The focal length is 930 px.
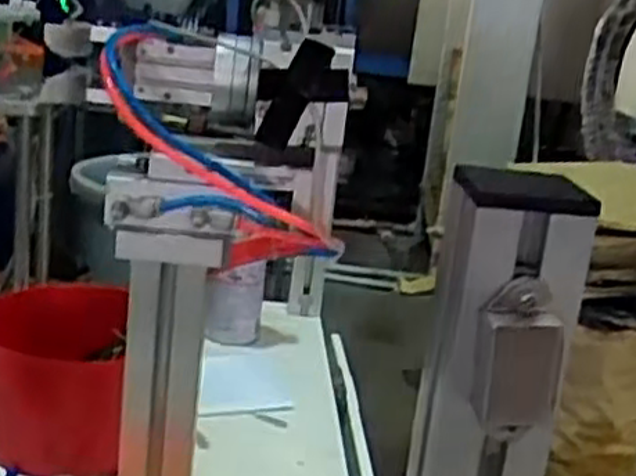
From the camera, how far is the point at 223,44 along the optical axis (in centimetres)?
44.9

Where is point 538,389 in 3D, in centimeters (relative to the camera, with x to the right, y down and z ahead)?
(7.1, 4.9, 30.7)

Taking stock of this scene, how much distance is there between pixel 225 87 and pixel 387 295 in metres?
2.494

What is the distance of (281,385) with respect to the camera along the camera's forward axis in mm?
899

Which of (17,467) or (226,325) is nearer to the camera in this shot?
(17,467)

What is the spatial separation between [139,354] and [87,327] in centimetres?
23.1

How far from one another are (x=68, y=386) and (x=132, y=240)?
11.19 inches

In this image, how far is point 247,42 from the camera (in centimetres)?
45.9

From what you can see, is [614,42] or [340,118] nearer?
[340,118]

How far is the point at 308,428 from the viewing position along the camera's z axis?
0.839 metres

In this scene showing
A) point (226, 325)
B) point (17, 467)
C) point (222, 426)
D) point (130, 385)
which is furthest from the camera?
point (226, 325)

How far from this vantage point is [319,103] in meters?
0.447

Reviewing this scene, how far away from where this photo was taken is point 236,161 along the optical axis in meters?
0.468

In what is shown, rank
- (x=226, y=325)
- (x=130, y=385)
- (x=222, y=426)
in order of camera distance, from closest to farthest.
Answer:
(x=130, y=385)
(x=222, y=426)
(x=226, y=325)

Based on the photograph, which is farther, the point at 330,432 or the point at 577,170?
the point at 577,170

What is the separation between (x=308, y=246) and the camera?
0.479 m

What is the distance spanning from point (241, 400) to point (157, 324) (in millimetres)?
320

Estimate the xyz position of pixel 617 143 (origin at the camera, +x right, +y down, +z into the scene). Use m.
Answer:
(0.835, -0.266, 2.651)

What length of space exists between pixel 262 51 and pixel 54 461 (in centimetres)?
45.0

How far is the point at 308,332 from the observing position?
3.473 feet

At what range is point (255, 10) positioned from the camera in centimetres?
52.9

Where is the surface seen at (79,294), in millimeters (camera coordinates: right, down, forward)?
(-203, 48, 780)

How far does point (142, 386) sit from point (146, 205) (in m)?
0.153
